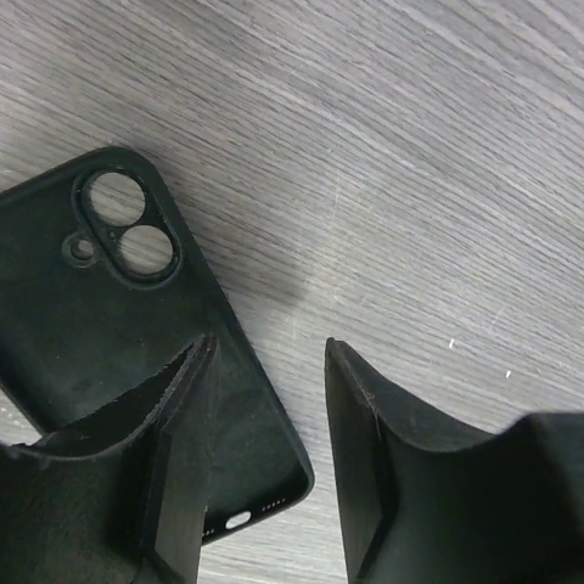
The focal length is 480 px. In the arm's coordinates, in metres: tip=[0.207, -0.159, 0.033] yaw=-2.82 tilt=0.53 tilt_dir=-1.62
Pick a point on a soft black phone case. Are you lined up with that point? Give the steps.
Soft black phone case: pixel (67, 331)
Spot straight below the gripper: (258, 324)
Gap right in the picture ≈ -0.063 m
Gap up in the picture ≈ 0.004 m
Picture right, in the arm's axes = (cos(yaw), sin(yaw)) = (cos(-2.82), sin(-2.82)) = (-0.949, -0.316)
Picture up, in the arm's axes = (-sin(yaw), cos(yaw)) = (0.316, -0.949)
Move = gap right × picture right + gap up × picture up = -0.063 × (-0.949, -0.316) + 0.004 × (0.316, -0.949) = (0.061, 0.016) m
New position = tip + move = (0.207, -0.159) + (0.061, 0.016) = (0.268, -0.143) m
Length of the move = √(0.061² + 0.016²) = 0.063 m
Lined up (within 0.02 m)? 0.063 ≥ 0.02, so no
